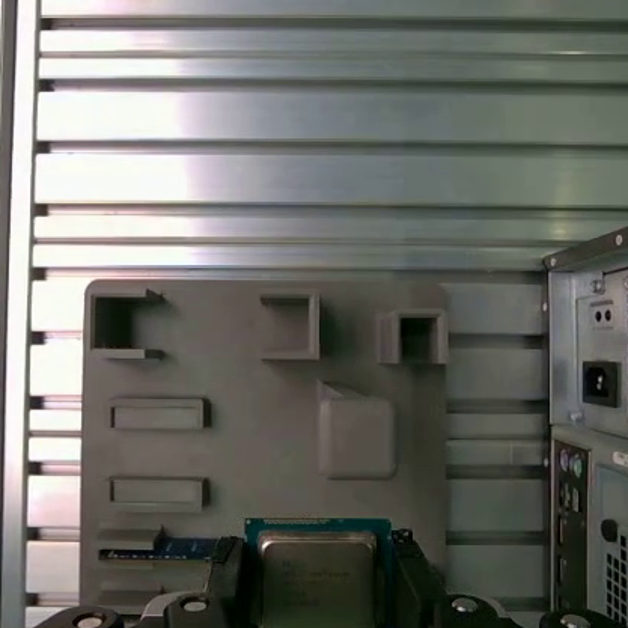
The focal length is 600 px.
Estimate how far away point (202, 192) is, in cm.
37.0
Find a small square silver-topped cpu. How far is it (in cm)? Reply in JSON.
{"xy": [318, 594], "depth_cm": 14.3}
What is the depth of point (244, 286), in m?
0.361
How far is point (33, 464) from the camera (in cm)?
36.6
